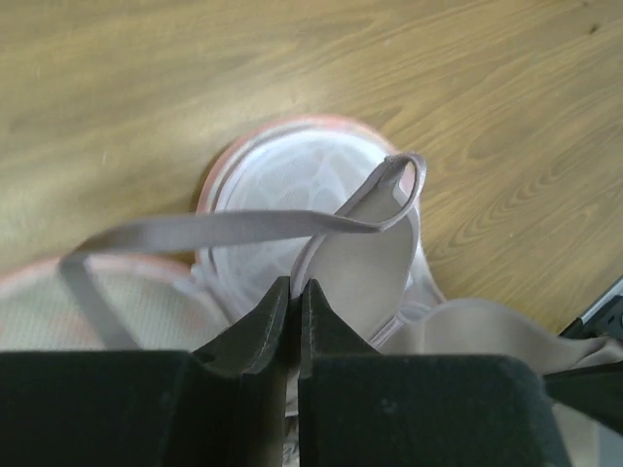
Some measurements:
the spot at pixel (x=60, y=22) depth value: 21.2 centimeters
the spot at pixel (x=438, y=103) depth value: 34.3 centimeters
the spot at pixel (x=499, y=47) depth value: 37.3 centimeters
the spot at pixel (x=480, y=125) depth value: 36.9 centimeters
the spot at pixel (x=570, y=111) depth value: 43.5 centimeters
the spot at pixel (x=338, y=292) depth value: 17.0 centimeters
